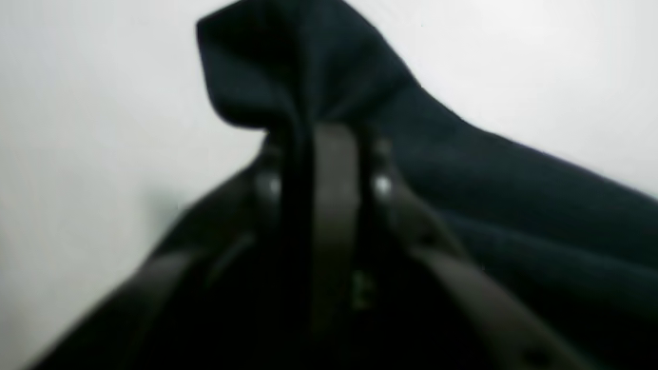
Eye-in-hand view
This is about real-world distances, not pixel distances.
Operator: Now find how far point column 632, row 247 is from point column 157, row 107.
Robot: ~6.7 inches
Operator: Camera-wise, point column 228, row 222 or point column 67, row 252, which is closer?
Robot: Point column 228, row 222
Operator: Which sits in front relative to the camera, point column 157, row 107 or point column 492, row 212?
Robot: Point column 492, row 212
